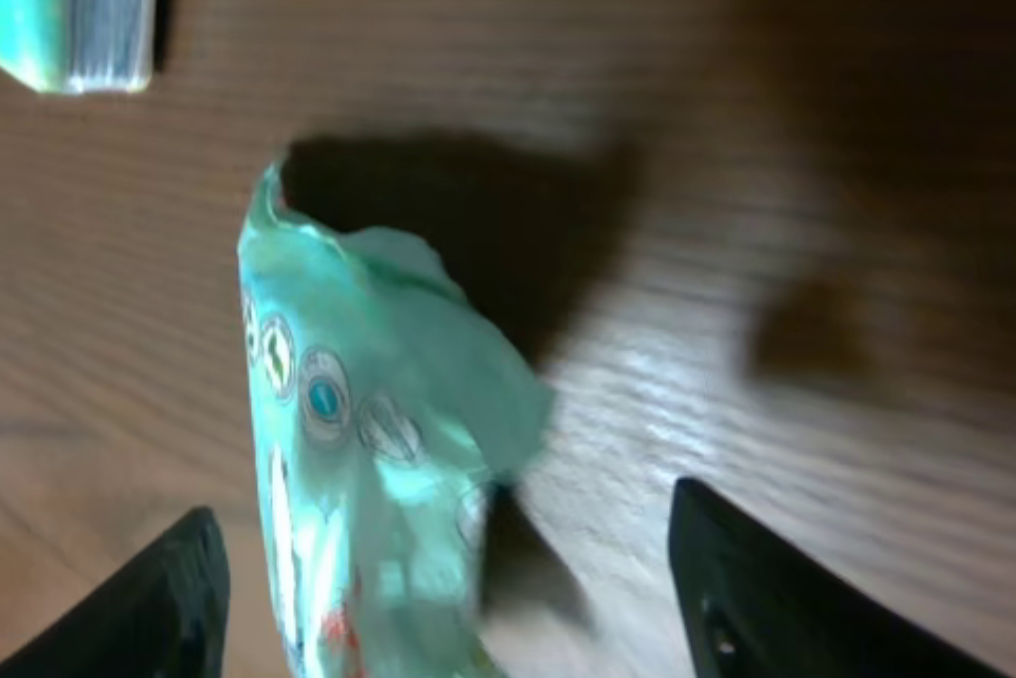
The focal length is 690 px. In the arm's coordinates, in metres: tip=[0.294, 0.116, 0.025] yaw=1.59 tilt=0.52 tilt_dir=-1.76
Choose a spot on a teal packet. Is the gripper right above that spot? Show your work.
Teal packet: at (398, 396)
Spot straight below the gripper: (533, 428)
Error right in the picture ≈ -0.011 m
Error up in the picture ≈ 0.018 m
Picture right, in the arm's axes = (cos(yaw), sin(yaw)) = (cos(1.59), sin(1.59)) = (-0.019, 1.000)
Picture up, in the arm's axes = (-sin(yaw), cos(yaw)) = (-1.000, -0.019)
Move = error right × picture right + error up × picture up = -0.011 × (-0.019, 1.000) + 0.018 × (-1.000, -0.019) = (-0.018, -0.011) m
New position = tip + move = (0.294, 0.116) + (-0.018, -0.011) = (0.276, 0.105) m
Length of the move = √((-0.018)² + (-0.011)²) = 0.021 m
Lined up (within 0.02 m)? 0.021 ≥ 0.02, so no
